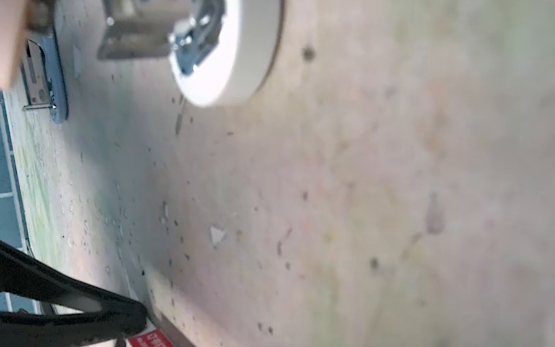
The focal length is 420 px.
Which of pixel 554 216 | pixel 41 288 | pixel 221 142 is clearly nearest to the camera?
pixel 554 216

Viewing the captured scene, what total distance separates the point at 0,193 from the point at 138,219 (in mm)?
642

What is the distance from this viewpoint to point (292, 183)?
72 millimetres

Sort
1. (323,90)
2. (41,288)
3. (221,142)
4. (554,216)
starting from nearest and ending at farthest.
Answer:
(554,216) < (323,90) < (221,142) < (41,288)

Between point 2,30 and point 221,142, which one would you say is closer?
point 2,30

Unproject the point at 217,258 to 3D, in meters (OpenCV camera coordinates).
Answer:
(-0.014, 0.019, 0.095)

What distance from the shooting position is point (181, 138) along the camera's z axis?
0.10 meters

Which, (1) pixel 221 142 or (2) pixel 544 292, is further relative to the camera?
(1) pixel 221 142

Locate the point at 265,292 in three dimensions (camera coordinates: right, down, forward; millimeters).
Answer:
(-3, 22, 81)

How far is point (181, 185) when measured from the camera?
0.11 meters

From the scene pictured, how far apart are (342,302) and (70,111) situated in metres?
0.19

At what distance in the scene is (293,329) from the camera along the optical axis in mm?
74

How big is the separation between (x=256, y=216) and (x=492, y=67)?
1.80 inches

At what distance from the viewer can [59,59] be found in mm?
209

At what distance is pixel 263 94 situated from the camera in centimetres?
7.6

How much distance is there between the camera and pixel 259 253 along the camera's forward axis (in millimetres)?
81

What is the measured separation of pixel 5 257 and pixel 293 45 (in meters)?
0.14

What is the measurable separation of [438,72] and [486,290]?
2.2cm

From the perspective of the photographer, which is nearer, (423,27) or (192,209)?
(423,27)

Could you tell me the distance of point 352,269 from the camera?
62mm

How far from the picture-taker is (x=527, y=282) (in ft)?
0.14

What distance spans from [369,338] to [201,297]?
5.6 cm

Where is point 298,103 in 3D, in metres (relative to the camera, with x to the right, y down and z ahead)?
(0.003, -0.010, 0.069)
